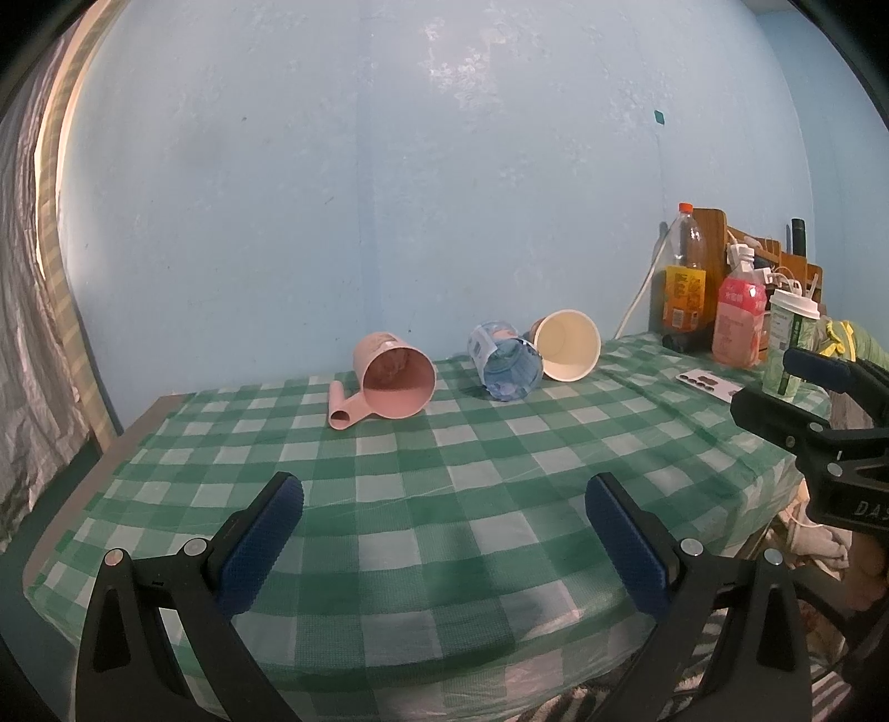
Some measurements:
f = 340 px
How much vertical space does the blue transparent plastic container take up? 6.5 centimetres.
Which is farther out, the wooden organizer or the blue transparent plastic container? The wooden organizer.
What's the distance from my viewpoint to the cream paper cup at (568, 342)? 43.3 centimetres.
